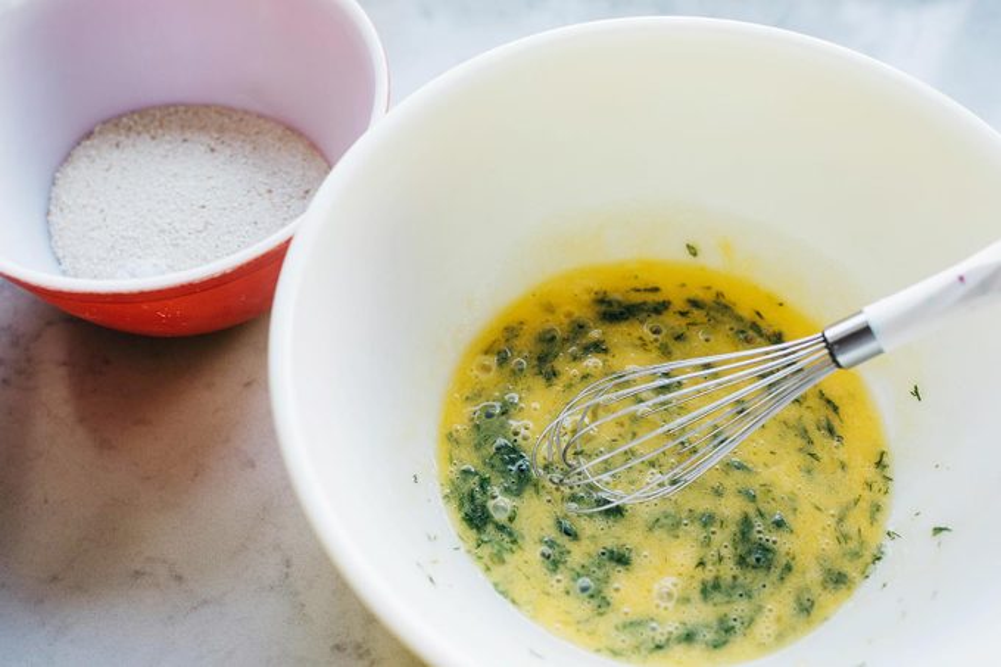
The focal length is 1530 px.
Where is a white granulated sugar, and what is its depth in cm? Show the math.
Location: (175, 189)
Edges: (49, 221), (320, 156)
Size in pixels = √((320 - 49)² + (221 - 156)²) = 279 px
True size ≈ 11.7 cm
Depth = focal length · true size / size in pixels = 1530 · 11.7 / 279 = 64.2 cm
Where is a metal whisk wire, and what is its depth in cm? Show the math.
Location: (685, 432)
Edges: (538, 470), (829, 355)
Size in pixels = √((829 - 538)² + (470 - 355)²) = 313 px
True size ≈ 11.5 cm
Depth = focal length · true size / size in pixels = 1530 · 11.5 / 313 = 56.2 cm
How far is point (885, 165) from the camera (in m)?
0.547
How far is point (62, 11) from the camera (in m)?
0.641
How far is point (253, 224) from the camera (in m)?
0.625
